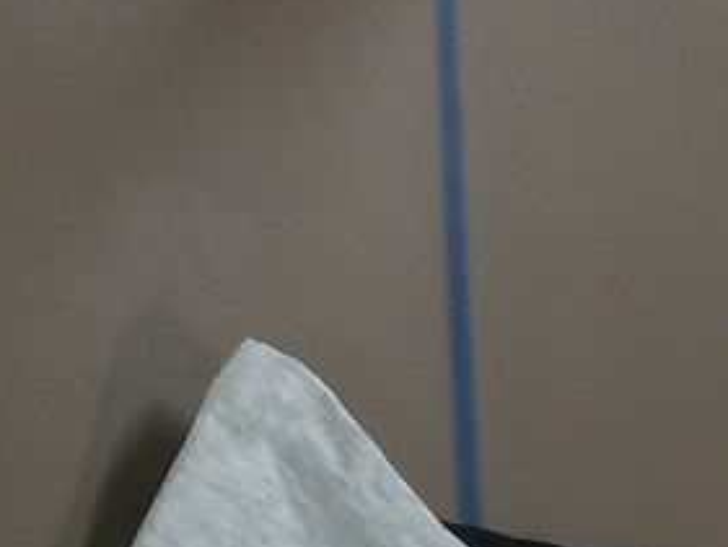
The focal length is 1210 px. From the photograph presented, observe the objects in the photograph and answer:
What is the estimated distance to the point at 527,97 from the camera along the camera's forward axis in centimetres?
48.5

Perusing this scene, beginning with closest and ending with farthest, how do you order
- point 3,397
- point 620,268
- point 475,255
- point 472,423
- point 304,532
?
point 3,397 < point 304,532 < point 472,423 < point 475,255 < point 620,268

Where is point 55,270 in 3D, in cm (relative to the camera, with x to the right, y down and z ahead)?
(-8.7, -0.1, 33.3)

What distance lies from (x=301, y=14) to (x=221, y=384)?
14.6 centimetres

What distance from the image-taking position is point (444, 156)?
0.445 m

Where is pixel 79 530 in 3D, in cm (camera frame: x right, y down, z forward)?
(-7.5, 6.8, 31.3)

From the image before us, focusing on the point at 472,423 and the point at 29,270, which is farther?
the point at 472,423

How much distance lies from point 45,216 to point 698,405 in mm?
268

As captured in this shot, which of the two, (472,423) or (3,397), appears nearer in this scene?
(3,397)

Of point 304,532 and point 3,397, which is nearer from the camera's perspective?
point 3,397

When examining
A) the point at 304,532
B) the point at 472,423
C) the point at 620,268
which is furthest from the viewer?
the point at 620,268

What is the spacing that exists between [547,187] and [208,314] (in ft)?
0.551

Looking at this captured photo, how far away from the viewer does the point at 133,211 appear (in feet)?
1.166

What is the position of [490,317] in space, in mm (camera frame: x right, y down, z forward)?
(43, 15, 432)

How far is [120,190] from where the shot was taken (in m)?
0.355

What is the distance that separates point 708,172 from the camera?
1.770 feet

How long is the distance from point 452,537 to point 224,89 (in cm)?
15.8

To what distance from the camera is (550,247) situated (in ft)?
1.517

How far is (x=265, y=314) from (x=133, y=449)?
0.065m

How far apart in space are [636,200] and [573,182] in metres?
0.034

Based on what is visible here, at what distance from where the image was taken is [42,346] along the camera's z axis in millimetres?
323

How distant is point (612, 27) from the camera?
53.5 cm

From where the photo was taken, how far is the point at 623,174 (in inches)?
19.84
